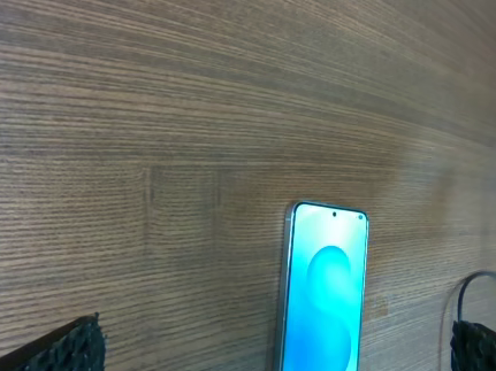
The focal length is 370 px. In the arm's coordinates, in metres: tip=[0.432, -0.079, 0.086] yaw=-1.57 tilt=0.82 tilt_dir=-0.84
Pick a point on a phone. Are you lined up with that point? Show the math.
Phone: at (326, 234)
Going straight down, the gripper lands at: (147, 287)
Gap right in the image ≈ 0.110 m
Gap up in the image ≈ 0.025 m
Image right, in the arm's axes = (cos(yaw), sin(yaw)) = (cos(-1.57), sin(-1.57)) = (0.001, -1.000)
Image up, in the arm's axes = (-sin(yaw), cos(yaw)) = (1.000, 0.001)
Move = gap right · image right + gap up · image up = 0.110 · (0.001, -1.000) + 0.025 · (1.000, 0.001) = (0.025, -0.110) m
Target = tip + move = (0.432, -0.079) + (0.025, -0.110) = (0.457, -0.189) m
Distance to move = √(0.025² + (-0.110)²) = 0.113 m
Lined up (within 0.02 m)? 0.113 ≥ 0.02, so no
